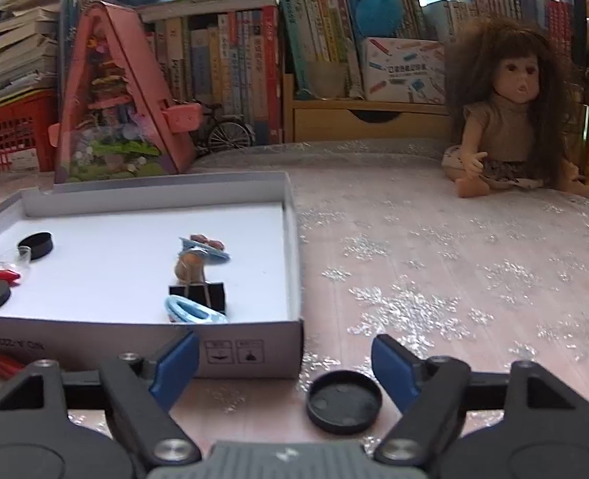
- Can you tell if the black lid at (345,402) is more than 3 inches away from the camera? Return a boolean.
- True
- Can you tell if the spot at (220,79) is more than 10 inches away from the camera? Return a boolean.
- True
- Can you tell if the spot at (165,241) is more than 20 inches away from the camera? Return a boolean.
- False
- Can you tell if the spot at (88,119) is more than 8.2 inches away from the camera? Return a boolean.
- True
